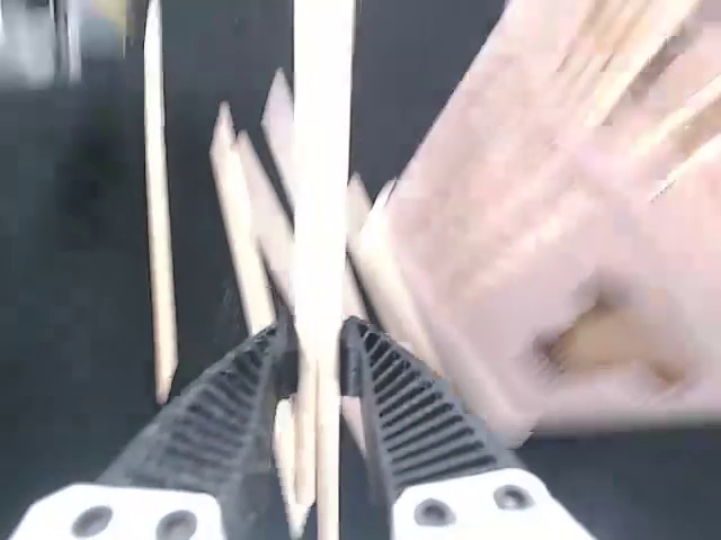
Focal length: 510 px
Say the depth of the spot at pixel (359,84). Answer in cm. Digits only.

32

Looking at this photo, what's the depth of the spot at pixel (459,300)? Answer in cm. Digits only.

24

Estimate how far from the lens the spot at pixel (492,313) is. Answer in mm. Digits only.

223

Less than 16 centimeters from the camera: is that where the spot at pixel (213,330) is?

No

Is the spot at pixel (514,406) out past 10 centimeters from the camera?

Yes

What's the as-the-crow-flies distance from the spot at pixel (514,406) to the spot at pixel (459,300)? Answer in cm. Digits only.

6

